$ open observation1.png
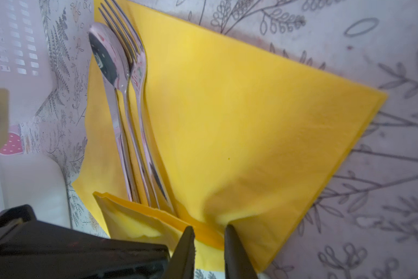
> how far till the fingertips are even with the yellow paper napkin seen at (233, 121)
1.6 cm.
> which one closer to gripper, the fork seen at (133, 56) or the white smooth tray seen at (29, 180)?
The fork.
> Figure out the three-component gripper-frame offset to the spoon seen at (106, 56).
7.1 cm to the left / 7.5 cm up / 7.7 cm forward.
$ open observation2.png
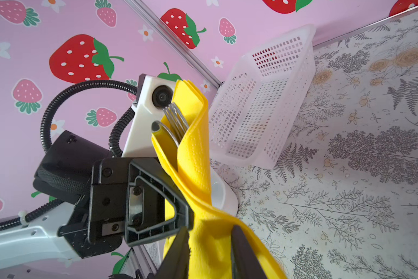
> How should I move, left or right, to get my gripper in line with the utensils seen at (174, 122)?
Left.
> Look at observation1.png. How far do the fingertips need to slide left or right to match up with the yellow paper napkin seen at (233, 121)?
1.2 cm to the right.
